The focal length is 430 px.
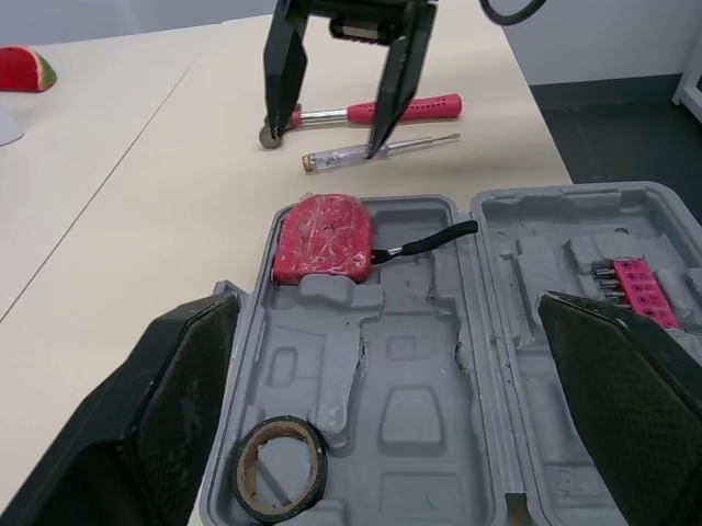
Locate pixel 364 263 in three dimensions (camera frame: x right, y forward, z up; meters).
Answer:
(0.006, 0.250, 0.000)

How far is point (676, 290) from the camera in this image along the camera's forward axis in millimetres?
208

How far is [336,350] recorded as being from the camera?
218mm

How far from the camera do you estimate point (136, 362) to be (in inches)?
2.60

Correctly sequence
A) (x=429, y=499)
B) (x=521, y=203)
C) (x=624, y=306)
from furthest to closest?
(x=521, y=203) → (x=624, y=306) → (x=429, y=499)

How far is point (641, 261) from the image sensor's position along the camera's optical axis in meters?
0.222

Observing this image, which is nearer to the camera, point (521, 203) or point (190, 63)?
point (521, 203)

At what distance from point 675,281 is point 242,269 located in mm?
245

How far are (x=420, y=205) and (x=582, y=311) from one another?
199mm

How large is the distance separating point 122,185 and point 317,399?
29.3 centimetres

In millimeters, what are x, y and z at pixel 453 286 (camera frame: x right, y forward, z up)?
(54, 233, -13)

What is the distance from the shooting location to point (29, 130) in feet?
1.608

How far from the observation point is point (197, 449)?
0.238 feet

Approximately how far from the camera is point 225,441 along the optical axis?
0.622 ft

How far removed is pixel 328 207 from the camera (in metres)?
0.273

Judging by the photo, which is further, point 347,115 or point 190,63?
point 190,63

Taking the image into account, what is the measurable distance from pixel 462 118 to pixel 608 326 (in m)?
0.326

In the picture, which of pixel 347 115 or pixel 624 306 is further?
pixel 347 115

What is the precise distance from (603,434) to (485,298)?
146mm

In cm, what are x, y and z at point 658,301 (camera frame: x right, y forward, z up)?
(14.7, 20.4, -1.9)

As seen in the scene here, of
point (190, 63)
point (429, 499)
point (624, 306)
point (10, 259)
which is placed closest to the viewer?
point (429, 499)

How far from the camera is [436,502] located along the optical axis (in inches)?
6.72

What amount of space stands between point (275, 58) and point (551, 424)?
0.209 meters
